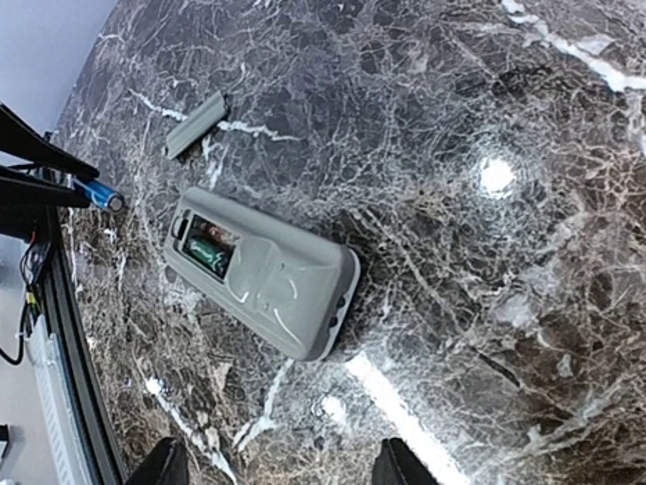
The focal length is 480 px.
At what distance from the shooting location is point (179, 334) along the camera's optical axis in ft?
0.872

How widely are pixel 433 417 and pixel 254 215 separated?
11.8 centimetres

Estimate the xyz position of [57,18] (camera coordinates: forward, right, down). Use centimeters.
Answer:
(56.7, -38.7, -32.9)

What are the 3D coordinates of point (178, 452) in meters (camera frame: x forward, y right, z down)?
(0.086, -0.028, 0.042)

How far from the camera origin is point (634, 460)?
0.349 feet

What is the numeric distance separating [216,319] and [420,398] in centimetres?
12.6

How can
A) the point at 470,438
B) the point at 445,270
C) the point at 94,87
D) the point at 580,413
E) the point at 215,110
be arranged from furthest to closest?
the point at 94,87 > the point at 215,110 > the point at 445,270 > the point at 470,438 > the point at 580,413

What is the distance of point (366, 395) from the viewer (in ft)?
0.571

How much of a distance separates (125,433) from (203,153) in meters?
0.197

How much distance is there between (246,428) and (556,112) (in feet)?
0.617

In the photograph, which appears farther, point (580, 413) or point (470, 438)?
point (470, 438)

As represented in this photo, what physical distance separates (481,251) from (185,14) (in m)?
0.351

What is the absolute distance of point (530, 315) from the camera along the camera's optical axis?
0.459 feet

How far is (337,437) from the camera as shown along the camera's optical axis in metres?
0.178

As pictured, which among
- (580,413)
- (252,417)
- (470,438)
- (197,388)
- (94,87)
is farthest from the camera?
(94,87)

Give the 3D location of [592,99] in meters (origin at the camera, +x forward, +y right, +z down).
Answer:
(0.137, 0.091, -0.046)

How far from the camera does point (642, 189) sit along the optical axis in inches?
4.81

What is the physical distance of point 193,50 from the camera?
0.343 m

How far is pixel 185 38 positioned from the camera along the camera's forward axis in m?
0.362

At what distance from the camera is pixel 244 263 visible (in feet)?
0.668

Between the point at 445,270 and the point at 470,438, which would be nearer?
the point at 470,438

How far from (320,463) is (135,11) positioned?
53.2 cm

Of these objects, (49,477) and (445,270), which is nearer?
(445,270)
